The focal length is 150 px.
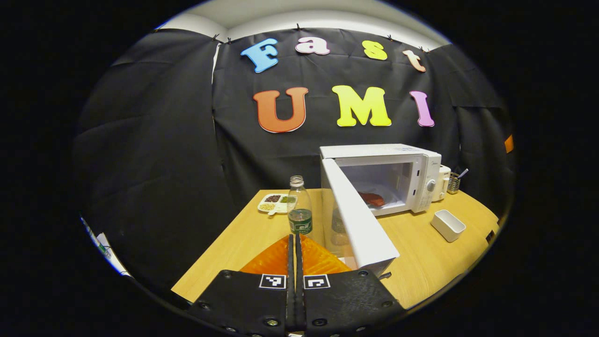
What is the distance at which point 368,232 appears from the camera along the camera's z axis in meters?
0.112

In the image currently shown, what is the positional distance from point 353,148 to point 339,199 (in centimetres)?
37.2

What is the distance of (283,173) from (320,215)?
39.4 centimetres

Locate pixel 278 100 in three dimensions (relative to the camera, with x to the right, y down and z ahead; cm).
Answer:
(-10.9, -44.4, 74.6)

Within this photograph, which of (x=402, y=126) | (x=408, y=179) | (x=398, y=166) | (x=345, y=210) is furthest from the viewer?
(x=402, y=126)

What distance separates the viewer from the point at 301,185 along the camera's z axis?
0.322 metres

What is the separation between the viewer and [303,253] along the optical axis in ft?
0.342

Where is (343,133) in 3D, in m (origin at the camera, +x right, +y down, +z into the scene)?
(0.251, -0.236, 0.783)

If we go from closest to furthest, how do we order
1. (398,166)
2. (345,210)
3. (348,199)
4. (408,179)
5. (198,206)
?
(345,210) → (348,199) → (408,179) → (398,166) → (198,206)

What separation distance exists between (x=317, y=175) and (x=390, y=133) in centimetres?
54.5

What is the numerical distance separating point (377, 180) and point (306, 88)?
666 mm

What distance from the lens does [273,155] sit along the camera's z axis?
31.78 inches

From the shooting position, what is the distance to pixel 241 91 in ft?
2.362

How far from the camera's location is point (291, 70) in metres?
0.698

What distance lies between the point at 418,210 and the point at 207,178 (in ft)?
3.207

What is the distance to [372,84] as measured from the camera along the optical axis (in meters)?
0.690

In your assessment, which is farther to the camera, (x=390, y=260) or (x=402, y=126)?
(x=402, y=126)

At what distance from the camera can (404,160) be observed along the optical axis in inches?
13.93

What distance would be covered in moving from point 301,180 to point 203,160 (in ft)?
2.064

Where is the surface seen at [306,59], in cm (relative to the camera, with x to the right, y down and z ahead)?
(5.0, -77.7, 67.0)

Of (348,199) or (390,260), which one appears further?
(348,199)

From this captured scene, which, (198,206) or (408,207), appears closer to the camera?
(408,207)

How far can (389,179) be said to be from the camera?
0.539m
